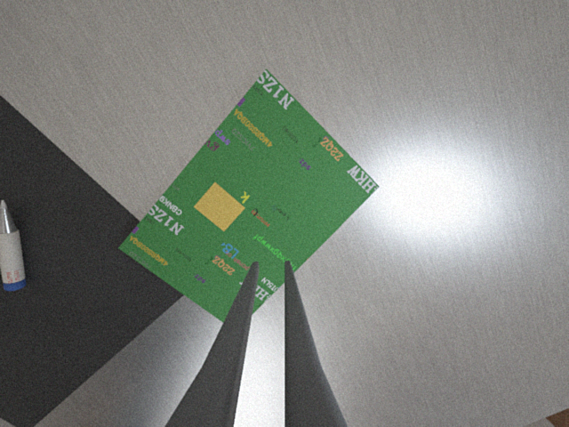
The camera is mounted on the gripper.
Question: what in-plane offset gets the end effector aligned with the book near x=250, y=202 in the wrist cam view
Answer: Left: 2.5 cm / up: 0.3 cm

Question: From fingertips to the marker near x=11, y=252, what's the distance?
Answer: 26.1 cm

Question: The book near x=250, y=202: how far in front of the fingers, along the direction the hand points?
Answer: 9.5 cm

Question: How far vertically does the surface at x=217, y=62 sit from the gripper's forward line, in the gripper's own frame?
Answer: Up: 11.9 cm

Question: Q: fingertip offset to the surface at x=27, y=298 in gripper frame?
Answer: Left: 25.9 cm / down: 9.6 cm / forward: 7.6 cm

